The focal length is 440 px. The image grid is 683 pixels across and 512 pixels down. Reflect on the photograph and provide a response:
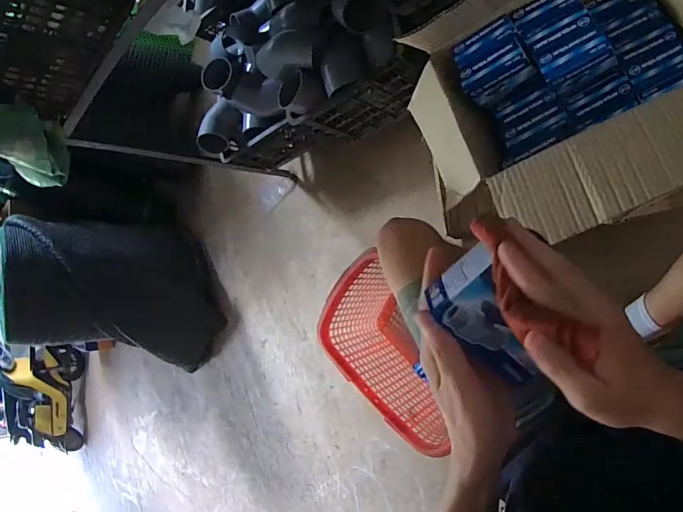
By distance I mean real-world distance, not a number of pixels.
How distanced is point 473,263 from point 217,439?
1834 mm

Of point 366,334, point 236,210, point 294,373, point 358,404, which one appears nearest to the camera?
point 366,334

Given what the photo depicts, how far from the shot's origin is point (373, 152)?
1.24 m

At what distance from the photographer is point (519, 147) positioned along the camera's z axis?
1.846ft

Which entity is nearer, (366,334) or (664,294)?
(664,294)

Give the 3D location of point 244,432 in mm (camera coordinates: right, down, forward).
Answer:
(-435, 709, 1687)

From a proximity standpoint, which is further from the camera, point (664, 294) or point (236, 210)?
point (236, 210)

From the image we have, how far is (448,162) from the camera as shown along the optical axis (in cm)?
59.1

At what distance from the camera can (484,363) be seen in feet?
0.97

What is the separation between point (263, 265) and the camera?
1.56 meters

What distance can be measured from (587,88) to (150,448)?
262.4cm

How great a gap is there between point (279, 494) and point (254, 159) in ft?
4.08

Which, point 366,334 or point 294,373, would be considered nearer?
point 366,334

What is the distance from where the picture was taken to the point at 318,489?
1423mm

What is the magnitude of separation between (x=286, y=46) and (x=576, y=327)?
888 millimetres

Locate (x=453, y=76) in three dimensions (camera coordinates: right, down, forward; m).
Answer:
(0.148, -0.253, 0.569)

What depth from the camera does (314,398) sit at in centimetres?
140.9

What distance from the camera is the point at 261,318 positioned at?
5.138 feet

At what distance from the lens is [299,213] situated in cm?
144.1

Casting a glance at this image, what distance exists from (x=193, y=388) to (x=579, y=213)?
72.62 inches

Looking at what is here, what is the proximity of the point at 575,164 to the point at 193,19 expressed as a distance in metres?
0.68

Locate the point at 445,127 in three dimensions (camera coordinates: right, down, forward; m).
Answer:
(0.137, -0.176, 0.573)

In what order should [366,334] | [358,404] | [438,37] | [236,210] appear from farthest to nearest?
[236,210] → [358,404] → [366,334] → [438,37]
